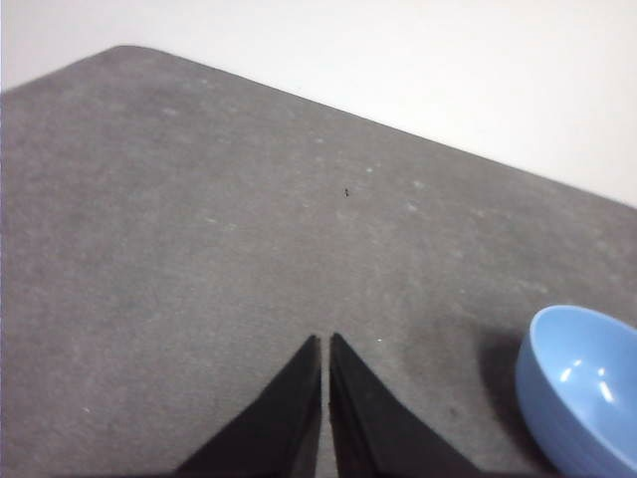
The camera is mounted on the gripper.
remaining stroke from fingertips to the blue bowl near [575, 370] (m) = 0.158
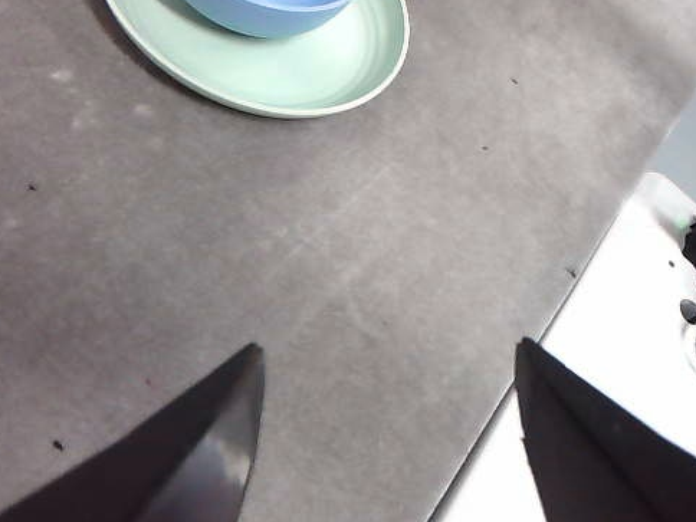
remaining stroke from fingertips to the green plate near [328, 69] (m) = 0.330
